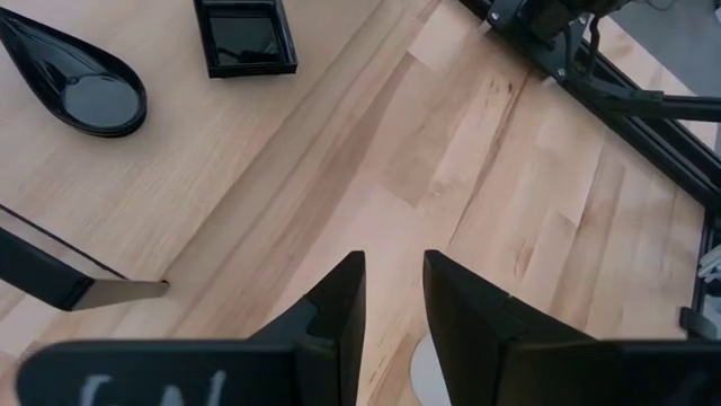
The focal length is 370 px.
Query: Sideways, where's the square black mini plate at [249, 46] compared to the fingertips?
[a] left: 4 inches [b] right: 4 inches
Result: a
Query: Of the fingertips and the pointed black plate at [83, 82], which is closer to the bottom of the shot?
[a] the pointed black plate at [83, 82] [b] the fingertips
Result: b
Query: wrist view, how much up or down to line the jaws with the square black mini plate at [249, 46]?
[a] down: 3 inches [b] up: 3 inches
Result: b
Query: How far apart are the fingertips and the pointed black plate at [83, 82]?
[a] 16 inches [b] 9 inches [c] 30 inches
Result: b
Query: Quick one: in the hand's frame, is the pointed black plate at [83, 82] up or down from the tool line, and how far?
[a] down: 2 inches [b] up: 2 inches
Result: b
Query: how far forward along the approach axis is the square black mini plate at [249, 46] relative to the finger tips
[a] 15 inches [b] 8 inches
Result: b
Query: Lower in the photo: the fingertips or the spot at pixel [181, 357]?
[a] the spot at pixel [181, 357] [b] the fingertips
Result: a
